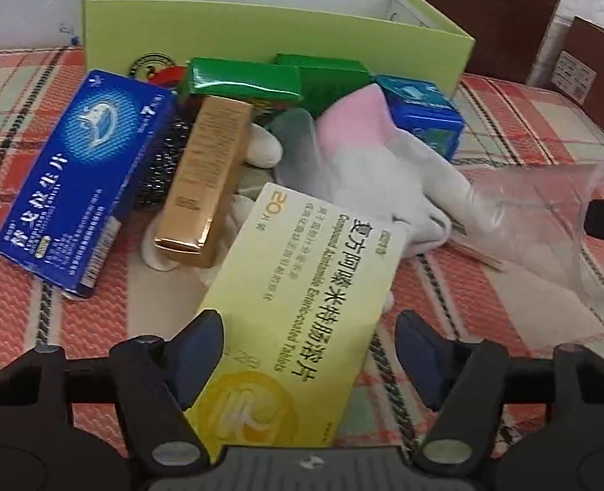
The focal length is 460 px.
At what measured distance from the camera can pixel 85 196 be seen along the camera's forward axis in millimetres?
193

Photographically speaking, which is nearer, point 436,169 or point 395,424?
point 395,424

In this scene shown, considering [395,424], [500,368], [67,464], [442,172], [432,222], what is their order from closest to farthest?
[67,464] < [500,368] < [395,424] < [432,222] < [442,172]

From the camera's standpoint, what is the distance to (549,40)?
511 millimetres

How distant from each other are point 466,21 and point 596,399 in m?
0.489

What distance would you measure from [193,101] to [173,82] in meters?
0.059

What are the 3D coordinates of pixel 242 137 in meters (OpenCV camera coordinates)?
(-0.029, -0.052, 0.216)

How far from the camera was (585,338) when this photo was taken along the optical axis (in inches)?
9.54

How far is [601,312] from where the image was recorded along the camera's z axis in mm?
262

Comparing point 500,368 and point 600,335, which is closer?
point 500,368

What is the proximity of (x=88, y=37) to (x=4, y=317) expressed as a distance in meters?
0.173

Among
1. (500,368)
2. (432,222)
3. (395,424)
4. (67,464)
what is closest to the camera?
(67,464)

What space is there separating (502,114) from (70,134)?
1.292 feet

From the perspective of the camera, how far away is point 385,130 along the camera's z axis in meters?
0.278

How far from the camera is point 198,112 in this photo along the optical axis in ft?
0.736

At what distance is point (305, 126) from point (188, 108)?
0.079 meters

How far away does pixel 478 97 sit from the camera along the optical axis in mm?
434

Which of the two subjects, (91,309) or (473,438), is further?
(91,309)

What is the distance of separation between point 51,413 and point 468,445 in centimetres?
6.9

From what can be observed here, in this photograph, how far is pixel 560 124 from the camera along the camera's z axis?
44.5cm

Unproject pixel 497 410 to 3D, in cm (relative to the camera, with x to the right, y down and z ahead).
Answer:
(3.4, 3.0, 7.3)

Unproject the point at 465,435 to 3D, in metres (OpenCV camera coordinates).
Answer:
(0.026, 0.031, 0.066)

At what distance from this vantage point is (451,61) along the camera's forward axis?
1.016ft
